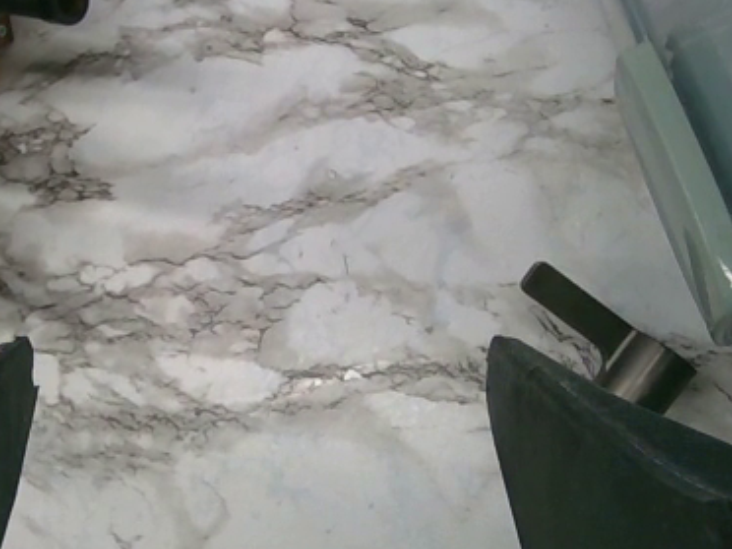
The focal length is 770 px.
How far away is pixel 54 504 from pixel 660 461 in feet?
1.318

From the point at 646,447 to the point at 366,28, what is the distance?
1.254 ft

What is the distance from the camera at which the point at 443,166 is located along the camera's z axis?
1.314 feet

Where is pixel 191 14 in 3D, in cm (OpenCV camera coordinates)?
(-11.1, -16.7, 48.1)

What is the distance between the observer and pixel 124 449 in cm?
41.2

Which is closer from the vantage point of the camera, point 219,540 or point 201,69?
point 219,540

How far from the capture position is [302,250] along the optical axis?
41.2 centimetres

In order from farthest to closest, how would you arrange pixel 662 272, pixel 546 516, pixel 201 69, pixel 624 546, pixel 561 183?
pixel 201 69, pixel 561 183, pixel 662 272, pixel 546 516, pixel 624 546

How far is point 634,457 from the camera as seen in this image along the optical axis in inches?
3.53

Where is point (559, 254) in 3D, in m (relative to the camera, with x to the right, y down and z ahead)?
(0.090, -0.009, 0.371)

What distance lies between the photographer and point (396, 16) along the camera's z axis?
434 mm

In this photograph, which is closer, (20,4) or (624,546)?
(624,546)

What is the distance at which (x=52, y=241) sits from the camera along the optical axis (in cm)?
46.7

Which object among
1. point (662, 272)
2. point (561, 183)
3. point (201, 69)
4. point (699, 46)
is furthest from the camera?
point (201, 69)

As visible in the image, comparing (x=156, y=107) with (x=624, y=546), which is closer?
(x=624, y=546)

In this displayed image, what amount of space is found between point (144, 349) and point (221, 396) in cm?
5.8

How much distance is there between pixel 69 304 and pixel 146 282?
0.054 meters

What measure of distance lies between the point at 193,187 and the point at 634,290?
24.4 cm

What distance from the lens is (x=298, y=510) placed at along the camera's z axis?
0.375 meters

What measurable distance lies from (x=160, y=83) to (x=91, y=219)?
9.6cm

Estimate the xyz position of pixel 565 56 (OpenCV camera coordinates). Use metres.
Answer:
(0.100, -0.111, 0.399)

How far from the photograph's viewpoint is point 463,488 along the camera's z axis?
0.355m

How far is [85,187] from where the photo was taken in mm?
470
